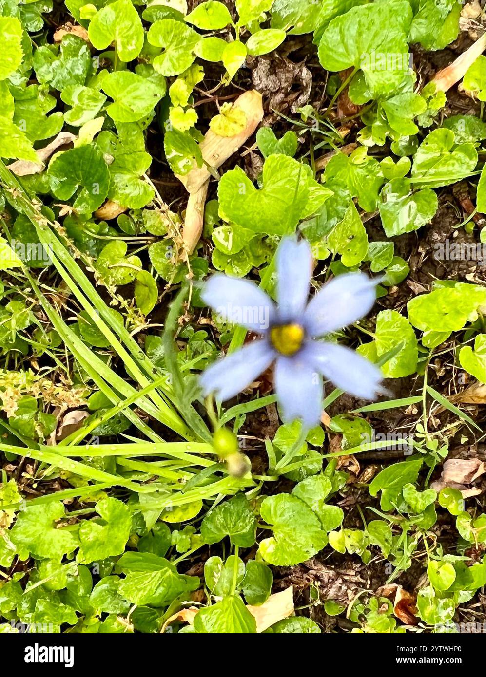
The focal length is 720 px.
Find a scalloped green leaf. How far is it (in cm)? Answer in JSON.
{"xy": [173, 45], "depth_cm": 20.6}
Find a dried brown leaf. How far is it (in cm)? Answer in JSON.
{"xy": [273, 609], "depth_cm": 21.7}
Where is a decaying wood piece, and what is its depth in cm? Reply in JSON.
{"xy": [215, 159], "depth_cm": 21.5}
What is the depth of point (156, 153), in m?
0.22
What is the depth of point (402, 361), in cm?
21.3
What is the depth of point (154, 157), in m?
0.22
